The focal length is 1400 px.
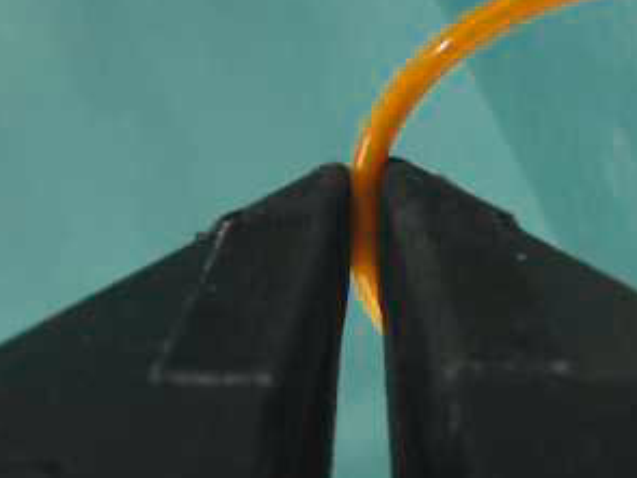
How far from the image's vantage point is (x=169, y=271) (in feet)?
0.357

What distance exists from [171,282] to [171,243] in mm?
246

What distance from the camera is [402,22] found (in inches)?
12.53

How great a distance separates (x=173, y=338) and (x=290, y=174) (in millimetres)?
244

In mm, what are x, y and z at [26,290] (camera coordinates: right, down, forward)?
(-76, 13, 368)

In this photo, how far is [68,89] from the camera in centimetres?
35.4

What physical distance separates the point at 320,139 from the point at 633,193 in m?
0.074

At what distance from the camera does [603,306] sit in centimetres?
9.9

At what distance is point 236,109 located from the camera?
0.338 m

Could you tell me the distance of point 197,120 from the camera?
342 mm

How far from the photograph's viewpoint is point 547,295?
102mm

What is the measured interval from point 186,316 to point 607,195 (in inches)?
8.78

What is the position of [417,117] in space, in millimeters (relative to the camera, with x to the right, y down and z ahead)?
(23, -28, 321)

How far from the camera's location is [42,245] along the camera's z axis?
364 mm

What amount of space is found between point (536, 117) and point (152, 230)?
0.334ft

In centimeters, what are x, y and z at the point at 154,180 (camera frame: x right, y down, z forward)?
(-4.1, -1.5, 34.9)

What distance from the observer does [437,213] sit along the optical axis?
129 mm

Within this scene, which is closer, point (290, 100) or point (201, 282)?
point (201, 282)
